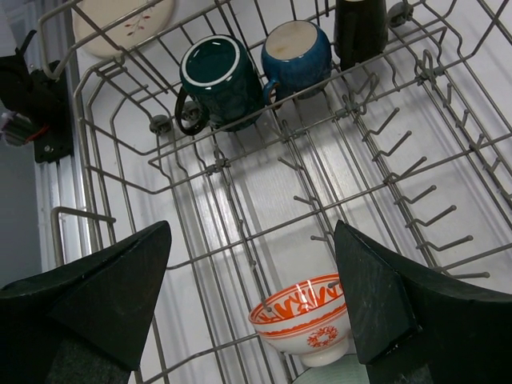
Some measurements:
<question>Viewed from the camera, which direction does the teal mug near (220, 80) move if it trades places with the black mug near (360, 27): right or left?</question>
<answer>Right</answer>
<question>Taking horizontal pixel position as a number rising toward the right, does the teal mug near (220, 80) score lower than the black mug near (360, 27)?</question>
<answer>Yes</answer>
